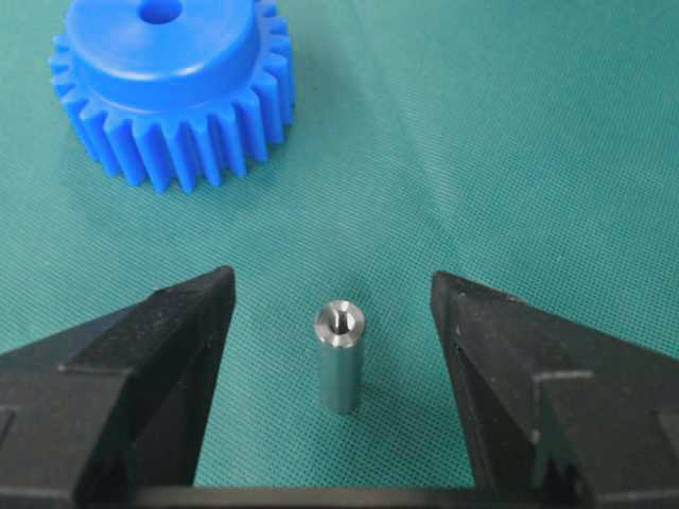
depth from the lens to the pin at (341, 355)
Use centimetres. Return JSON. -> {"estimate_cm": 16.4}
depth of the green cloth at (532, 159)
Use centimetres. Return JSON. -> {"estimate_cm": 24.1}
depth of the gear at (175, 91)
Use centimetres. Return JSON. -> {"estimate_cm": 20.7}
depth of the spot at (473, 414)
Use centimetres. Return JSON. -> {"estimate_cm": 13.6}
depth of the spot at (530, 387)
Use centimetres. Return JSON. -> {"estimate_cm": 9.9}
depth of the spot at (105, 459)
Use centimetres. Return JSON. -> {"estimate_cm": 8.8}
